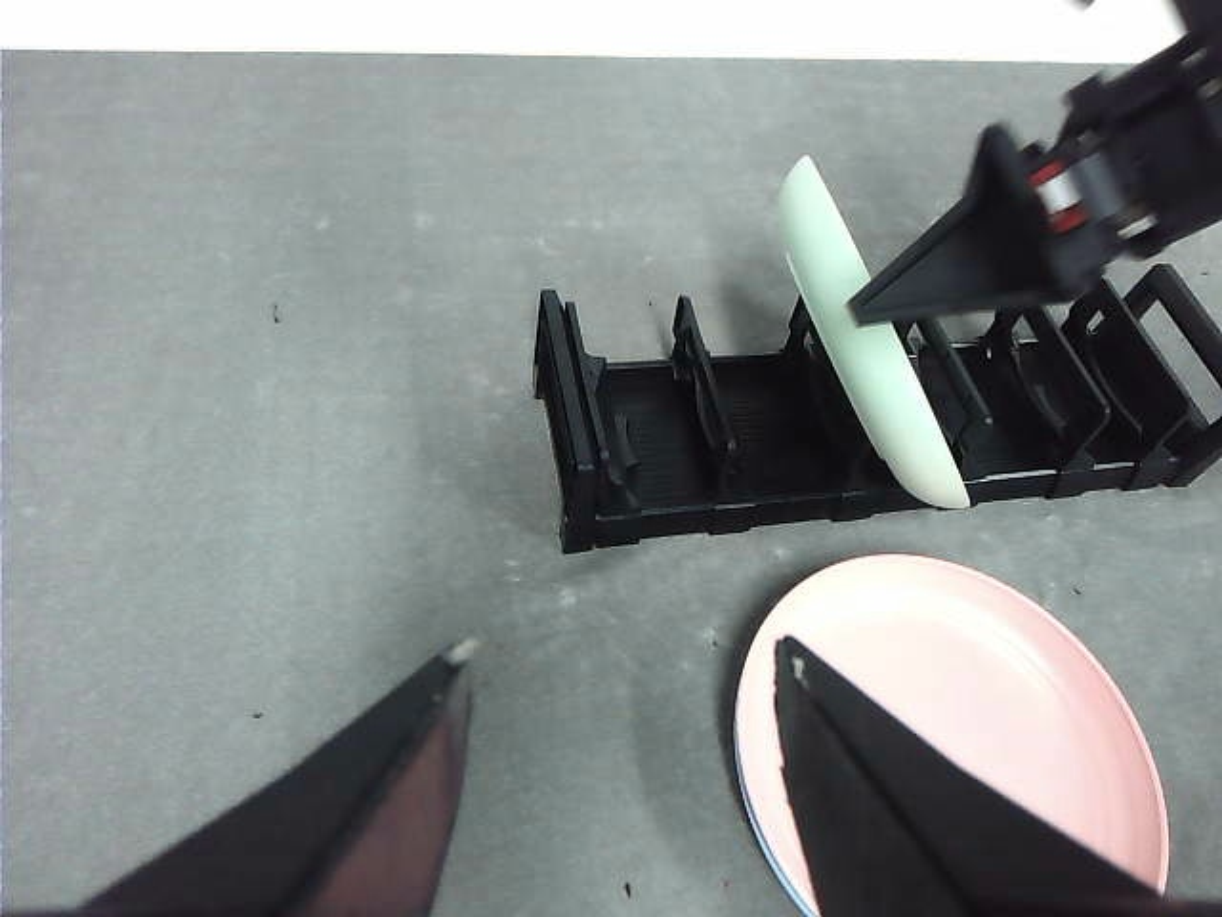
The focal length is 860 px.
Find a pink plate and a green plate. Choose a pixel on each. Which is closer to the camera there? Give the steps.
Pink plate: at (953, 709), depth ≈ 43.5 cm
Green plate: at (867, 383), depth ≈ 37.6 cm
Compare the depths: 37.6 < 43.5
Answer: green plate
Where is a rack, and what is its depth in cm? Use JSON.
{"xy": [650, 451], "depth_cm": 49.4}
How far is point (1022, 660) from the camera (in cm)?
45.0
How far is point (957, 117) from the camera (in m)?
0.757
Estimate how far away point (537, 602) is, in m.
0.442
